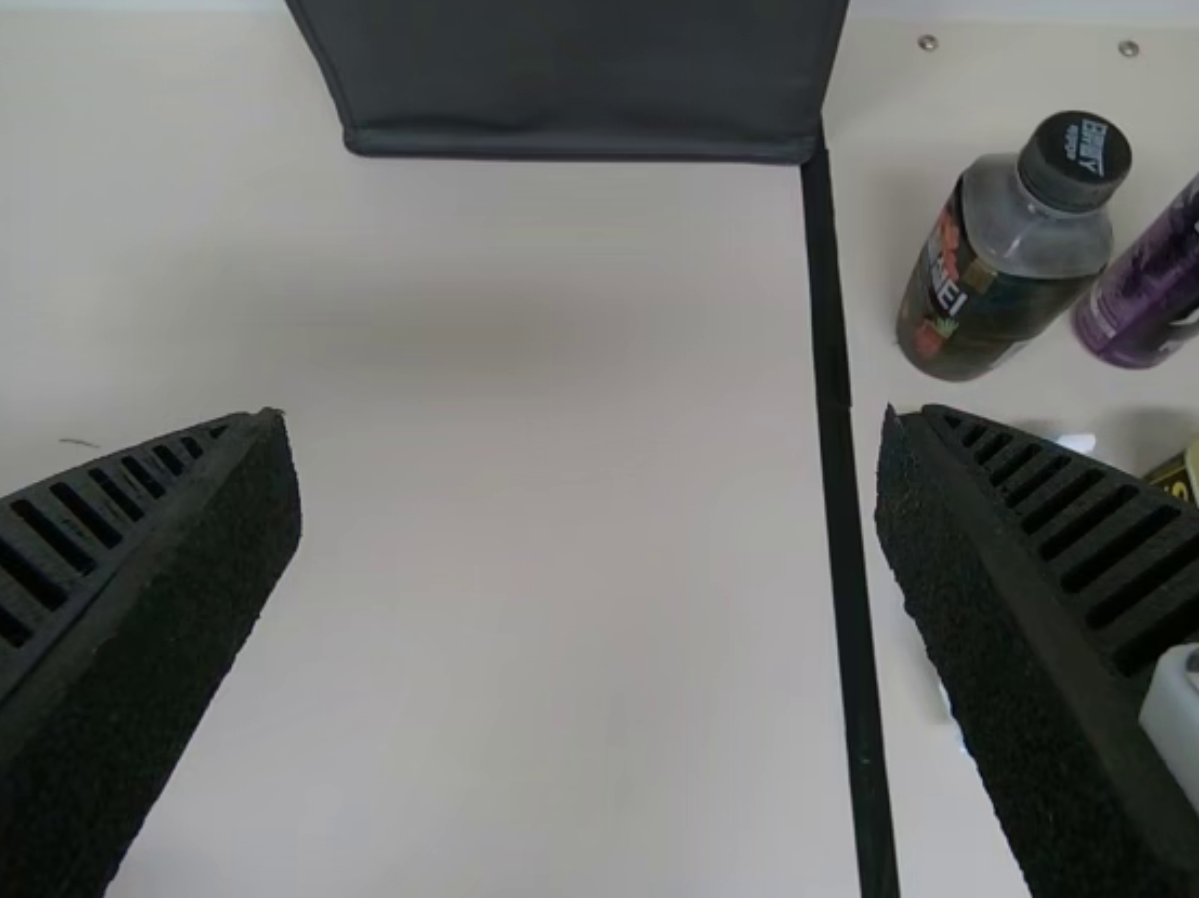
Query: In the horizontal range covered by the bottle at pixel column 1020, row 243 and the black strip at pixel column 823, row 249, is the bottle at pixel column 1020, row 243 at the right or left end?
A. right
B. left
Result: A
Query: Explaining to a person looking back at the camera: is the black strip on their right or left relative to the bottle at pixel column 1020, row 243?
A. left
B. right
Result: B
